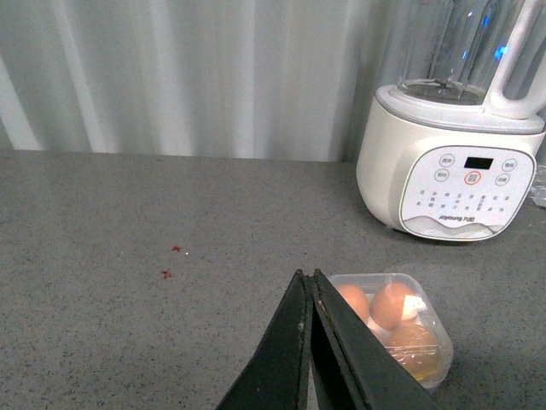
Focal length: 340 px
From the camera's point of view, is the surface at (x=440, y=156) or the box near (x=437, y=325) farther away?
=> surface at (x=440, y=156)
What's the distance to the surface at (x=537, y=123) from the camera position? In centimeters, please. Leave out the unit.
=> 38.5
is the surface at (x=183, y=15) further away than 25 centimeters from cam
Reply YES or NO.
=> YES
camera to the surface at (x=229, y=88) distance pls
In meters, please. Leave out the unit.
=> 0.612
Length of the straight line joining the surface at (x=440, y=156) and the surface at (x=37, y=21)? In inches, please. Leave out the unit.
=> 25.6
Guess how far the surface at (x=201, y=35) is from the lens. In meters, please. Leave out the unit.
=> 0.568
